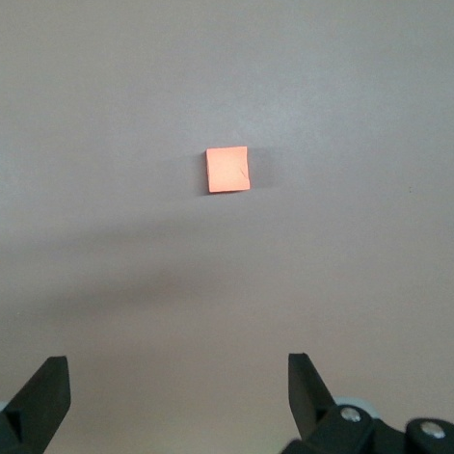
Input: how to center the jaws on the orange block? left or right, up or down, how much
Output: Just 49 mm right and 102 mm up.
